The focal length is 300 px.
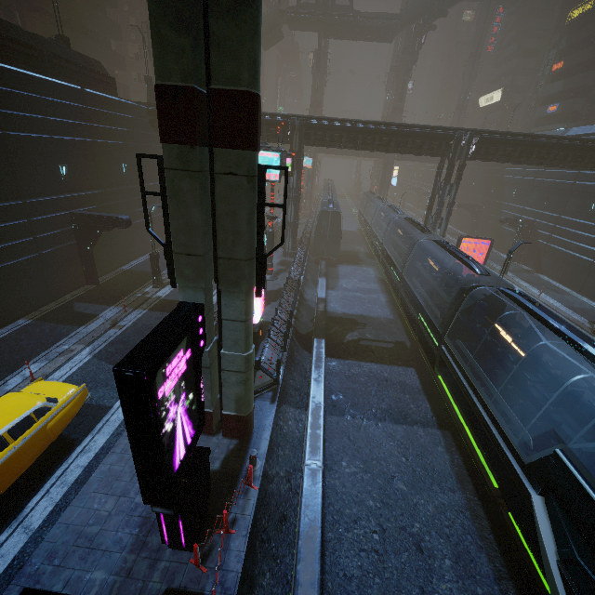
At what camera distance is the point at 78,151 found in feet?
61.1

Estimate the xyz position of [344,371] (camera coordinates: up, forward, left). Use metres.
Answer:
(-3.97, 16.00, -2.53)

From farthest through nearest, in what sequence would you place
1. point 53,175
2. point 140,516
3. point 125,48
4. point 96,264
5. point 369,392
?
point 125,48
point 96,264
point 53,175
point 369,392
point 140,516

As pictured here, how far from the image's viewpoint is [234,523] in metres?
8.05

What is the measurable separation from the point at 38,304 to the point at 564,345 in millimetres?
31537

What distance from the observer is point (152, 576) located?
6926 mm

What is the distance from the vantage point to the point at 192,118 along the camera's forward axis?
6.35m

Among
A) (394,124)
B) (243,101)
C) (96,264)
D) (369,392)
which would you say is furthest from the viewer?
(394,124)

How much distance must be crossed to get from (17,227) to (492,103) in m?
86.4

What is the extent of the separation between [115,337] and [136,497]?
914 centimetres

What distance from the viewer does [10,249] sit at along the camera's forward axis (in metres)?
15.2

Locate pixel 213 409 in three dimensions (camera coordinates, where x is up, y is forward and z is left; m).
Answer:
(-3.76, 9.99, 2.83)

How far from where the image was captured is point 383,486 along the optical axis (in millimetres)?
10430

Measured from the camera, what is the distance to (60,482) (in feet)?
28.4

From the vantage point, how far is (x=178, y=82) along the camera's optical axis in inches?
241

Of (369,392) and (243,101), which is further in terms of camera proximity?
(369,392)

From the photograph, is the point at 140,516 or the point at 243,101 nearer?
the point at 243,101

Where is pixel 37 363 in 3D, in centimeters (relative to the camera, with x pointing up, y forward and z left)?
(-289, 1312, 1146)

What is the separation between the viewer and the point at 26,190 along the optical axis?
1586 centimetres

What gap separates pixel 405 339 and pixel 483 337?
29.4ft

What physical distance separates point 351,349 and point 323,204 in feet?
75.8

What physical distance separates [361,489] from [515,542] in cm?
467

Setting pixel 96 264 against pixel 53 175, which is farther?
pixel 96 264
